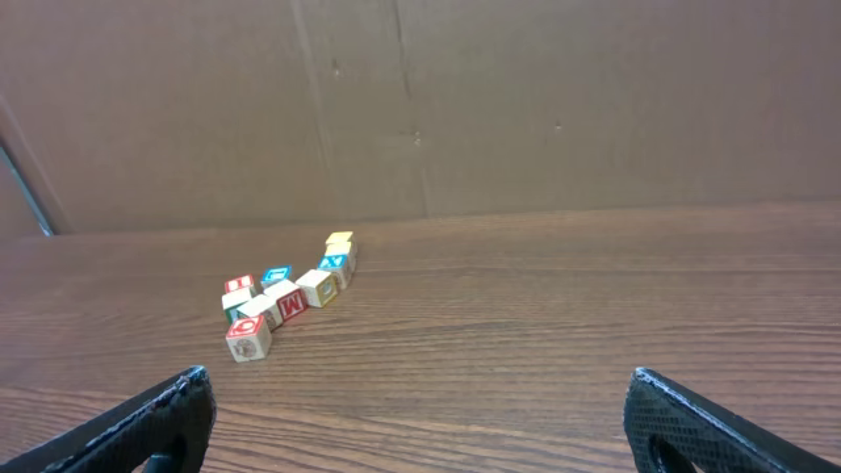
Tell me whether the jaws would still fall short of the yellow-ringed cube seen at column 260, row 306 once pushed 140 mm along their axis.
Yes.
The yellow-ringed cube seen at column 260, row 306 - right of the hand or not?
No.
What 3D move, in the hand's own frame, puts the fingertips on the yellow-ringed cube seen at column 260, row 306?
161 mm to the left, 176 mm down, 292 mm forward.
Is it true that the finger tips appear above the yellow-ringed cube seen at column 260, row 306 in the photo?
No.
